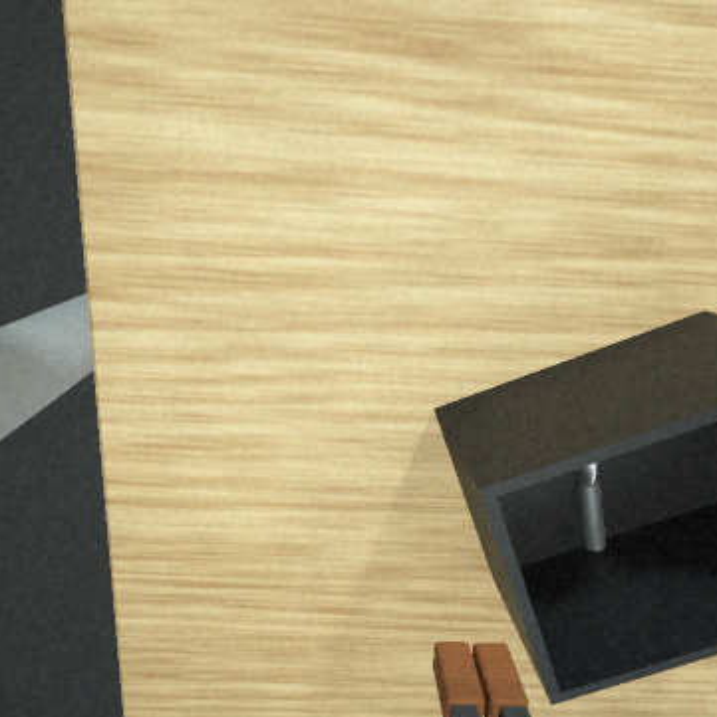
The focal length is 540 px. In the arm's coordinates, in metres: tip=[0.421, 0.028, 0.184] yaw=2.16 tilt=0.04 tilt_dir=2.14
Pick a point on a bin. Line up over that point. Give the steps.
Bin: pixel (670, 509)
Where the gripper would land: (394, 429)
Offset right in the picture: about 0.124 m
Offset up in the picture: about -0.039 m
Picture right, in the arm's axes = (cos(yaw), sin(yaw)) = (cos(2.16), sin(2.16)) = (-0.556, 0.831)
Picture up, in the arm's axes = (-sin(yaw), cos(yaw)) = (-0.831, -0.556)
Move = offset right * picture right + offset up * picture up = 0.124 * (-0.556, 0.831) + (-0.039) * (-0.831, -0.556) = (-0.037, 0.125) m
New position = tip + move = (0.421, 0.028) + (-0.037, 0.125) = (0.384, 0.153) m
Length of the move = sqrt((-0.037)^2 + 0.125^2) = 0.130 m
Lined up before the move (within 0.02 m)? 0.130 >= 0.02, so no
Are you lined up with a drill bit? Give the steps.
Drill bit: pixel (590, 509)
Where the gripper would land: (394, 429)
Offset right in the picture: about 0.083 m
Offset up in the picture: about -0.033 m
Picture right, in the arm's axes = (cos(yaw), sin(yaw)) = (cos(2.16), sin(2.16)) = (-0.556, 0.831)
Picture up, in the arm's axes = (-sin(yaw), cos(yaw)) = (-0.831, -0.556)
Move = offset right * picture right + offset up * picture up = 0.083 * (-0.556, 0.831) + (-0.033) * (-0.831, -0.556) = (-0.019, 0.087) m
New position = tip + move = (0.421, 0.028) + (-0.019, 0.087) = (0.402, 0.115) m
Length of the move = sqrt((-0.019)^2 + 0.087^2) = 0.089 m
Lined up (within 0.02 m)? 0.089 >= 0.02, so no
